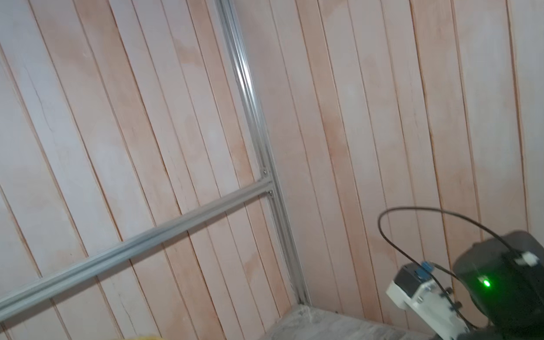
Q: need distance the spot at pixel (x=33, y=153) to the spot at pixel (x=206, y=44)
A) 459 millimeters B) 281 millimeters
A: A
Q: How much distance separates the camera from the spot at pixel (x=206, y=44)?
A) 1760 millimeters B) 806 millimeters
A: B
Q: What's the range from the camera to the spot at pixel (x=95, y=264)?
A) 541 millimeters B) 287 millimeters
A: A
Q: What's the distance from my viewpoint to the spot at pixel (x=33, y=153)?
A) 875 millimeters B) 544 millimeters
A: B
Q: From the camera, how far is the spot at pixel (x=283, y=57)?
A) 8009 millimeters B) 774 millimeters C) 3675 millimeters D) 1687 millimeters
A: B
